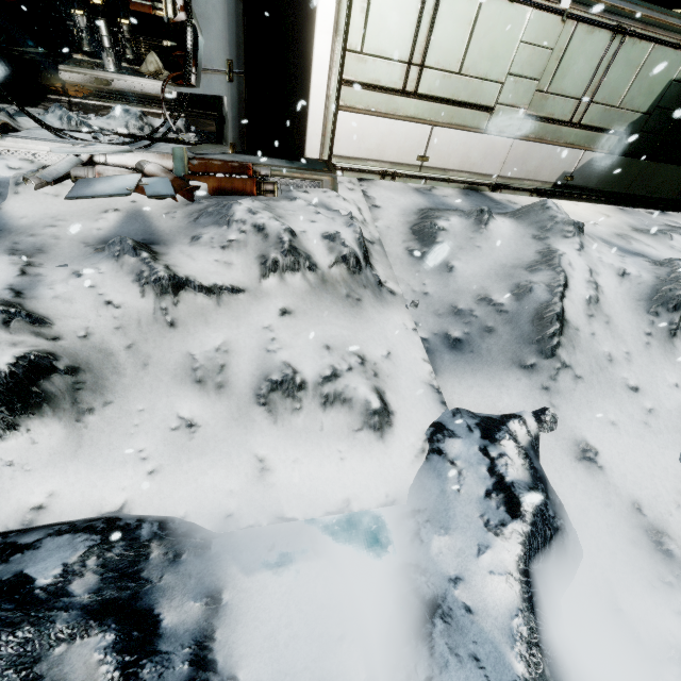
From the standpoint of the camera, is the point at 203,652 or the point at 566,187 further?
the point at 566,187

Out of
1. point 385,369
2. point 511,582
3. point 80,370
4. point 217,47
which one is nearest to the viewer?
point 511,582

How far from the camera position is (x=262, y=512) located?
2742 mm

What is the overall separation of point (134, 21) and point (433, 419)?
14.6 m

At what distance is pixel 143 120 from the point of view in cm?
582

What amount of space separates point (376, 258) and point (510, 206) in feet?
12.2

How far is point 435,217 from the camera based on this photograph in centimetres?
557

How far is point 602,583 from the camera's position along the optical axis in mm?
2828

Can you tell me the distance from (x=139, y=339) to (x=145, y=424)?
75cm

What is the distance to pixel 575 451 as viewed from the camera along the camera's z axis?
3.52 metres

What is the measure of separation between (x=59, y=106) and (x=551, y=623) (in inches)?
349

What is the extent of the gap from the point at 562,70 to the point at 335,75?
413 centimetres

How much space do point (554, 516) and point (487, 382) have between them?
143 centimetres

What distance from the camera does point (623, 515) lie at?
3182 mm

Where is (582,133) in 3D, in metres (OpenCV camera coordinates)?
(4.96, -4.24, 6.97)

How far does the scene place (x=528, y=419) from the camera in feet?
11.9

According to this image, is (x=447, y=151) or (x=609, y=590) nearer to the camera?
(x=609, y=590)

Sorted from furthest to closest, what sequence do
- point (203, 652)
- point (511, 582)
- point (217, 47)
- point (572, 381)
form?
point (217, 47), point (572, 381), point (511, 582), point (203, 652)

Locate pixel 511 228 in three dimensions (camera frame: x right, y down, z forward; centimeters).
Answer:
(274, -180, 547)

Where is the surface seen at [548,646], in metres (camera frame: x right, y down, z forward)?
(1.47, 2.15, 2.40)

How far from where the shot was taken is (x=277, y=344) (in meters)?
3.32

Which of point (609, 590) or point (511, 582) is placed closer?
point (511, 582)

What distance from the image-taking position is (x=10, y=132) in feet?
15.8
